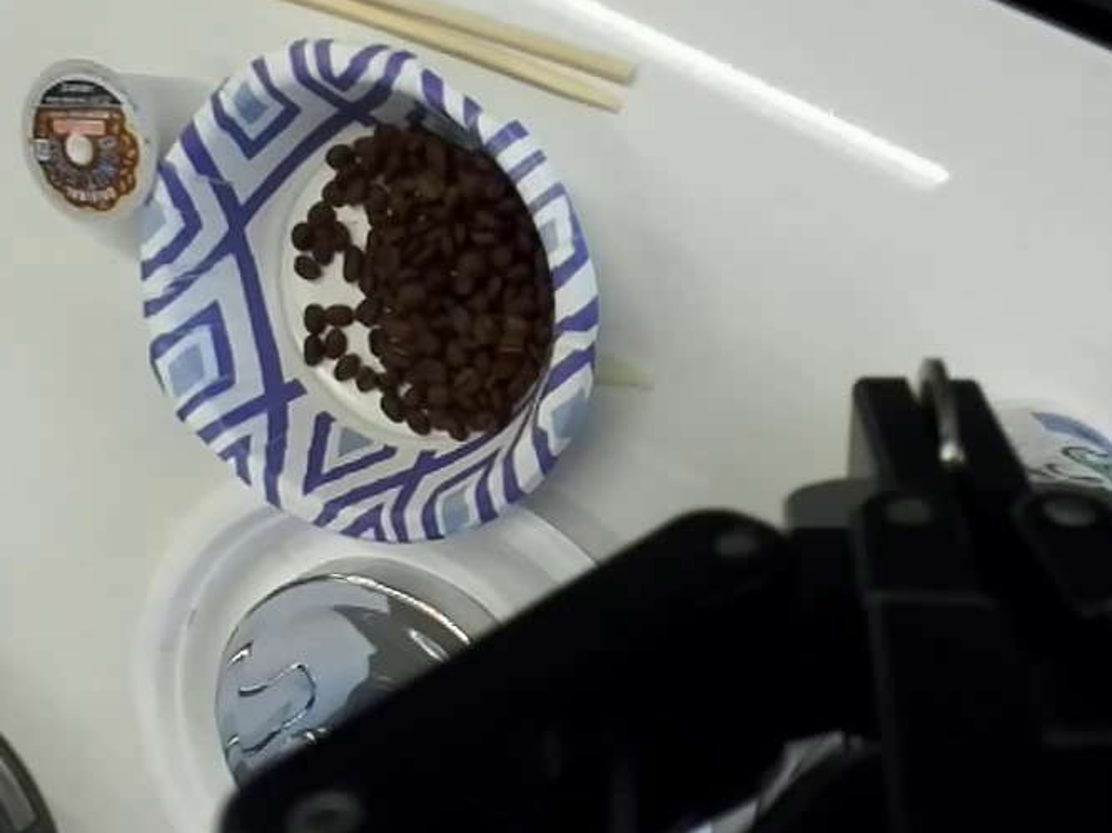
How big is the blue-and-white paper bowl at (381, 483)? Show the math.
Actual span ~ 14.9 cm
Opposite edges: (160, 165), (577, 428)
Span in the image = sqrt((577 - 160)**2 + (428 - 165)**2) = 493 px
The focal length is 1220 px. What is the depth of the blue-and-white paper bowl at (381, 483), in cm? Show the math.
Depth = focal length * actual span / span in the image = 1220 * 14.9 / 493 = 36.9 cm
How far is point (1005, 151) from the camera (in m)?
0.33
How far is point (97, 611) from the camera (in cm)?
48.6
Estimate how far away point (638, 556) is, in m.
0.12
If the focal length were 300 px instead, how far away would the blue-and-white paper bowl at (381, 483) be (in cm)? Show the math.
Depth = focal length * actual span / span in the image = 300 * 14.9 / 493 = 9.1 cm
